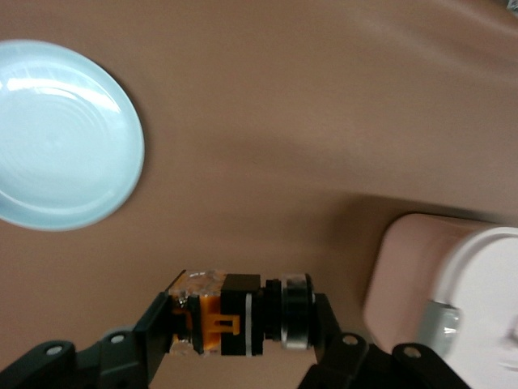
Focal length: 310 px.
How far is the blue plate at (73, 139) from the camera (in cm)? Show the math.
Physical span ≈ 18.1 cm
Opposite edges: (72, 51), (72, 228)
Span in pixels = 228 − 51 = 177 px
Depth = focal length × physical span ÷ span in pixels = 310 × 18.1 ÷ 177 = 31.7 cm
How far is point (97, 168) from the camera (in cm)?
34.1
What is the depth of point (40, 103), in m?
0.315
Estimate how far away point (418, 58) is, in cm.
40.6
